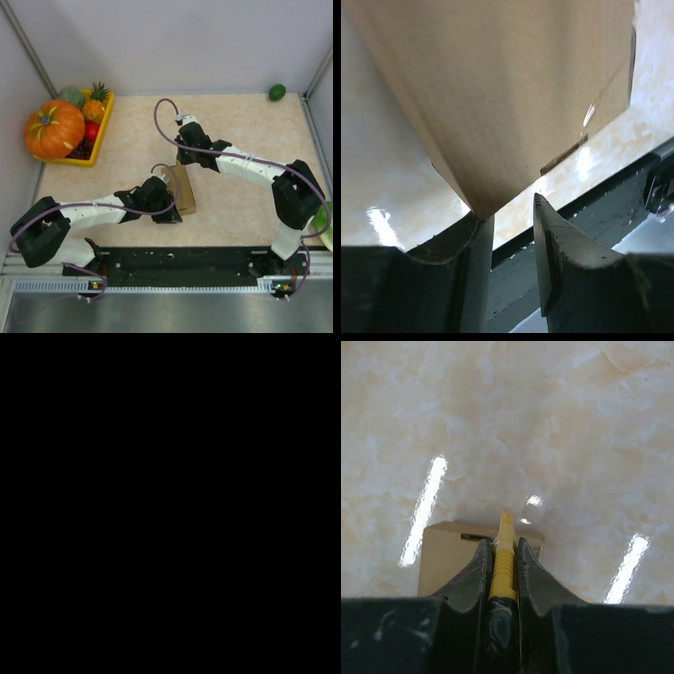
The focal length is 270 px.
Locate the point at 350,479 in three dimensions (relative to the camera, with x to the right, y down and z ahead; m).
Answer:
(-0.163, -0.029, 0.285)

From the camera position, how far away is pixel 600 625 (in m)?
0.03

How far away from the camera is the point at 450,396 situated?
25.8 centimetres

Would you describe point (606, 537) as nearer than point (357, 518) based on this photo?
Yes

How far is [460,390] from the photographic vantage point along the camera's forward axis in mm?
256

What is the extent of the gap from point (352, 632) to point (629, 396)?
254 mm

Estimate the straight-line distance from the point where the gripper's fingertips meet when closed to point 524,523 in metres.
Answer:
0.10

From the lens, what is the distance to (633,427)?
227mm

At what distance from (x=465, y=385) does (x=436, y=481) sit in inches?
3.73

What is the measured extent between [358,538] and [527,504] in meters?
0.18

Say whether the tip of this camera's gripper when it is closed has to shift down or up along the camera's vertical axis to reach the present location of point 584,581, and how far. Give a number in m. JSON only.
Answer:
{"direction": "down", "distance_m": 0.046}

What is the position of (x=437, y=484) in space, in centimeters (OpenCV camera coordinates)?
(-6.7, -2.2, 26.6)

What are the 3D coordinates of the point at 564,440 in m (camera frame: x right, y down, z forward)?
(0.050, -0.059, 0.239)

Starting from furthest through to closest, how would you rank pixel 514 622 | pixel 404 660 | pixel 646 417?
pixel 646 417 → pixel 514 622 → pixel 404 660

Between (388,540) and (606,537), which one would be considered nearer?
(606,537)

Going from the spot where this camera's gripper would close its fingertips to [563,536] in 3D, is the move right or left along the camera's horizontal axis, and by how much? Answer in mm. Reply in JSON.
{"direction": "right", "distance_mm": 50}

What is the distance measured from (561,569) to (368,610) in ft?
0.74

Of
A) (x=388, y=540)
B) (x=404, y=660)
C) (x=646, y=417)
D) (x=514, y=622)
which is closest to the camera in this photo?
(x=404, y=660)

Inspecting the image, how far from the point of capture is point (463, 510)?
0.859ft

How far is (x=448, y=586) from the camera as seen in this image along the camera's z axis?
87mm

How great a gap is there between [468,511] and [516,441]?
80 mm

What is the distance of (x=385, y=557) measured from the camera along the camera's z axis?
0.28 metres

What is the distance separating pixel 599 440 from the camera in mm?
233

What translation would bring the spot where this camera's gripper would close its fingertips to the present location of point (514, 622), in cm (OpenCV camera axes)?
(0.2, 1.5, -6.3)

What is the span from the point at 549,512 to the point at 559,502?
0.01m

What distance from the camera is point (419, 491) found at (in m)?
0.27

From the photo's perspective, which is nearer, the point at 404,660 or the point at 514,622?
the point at 404,660
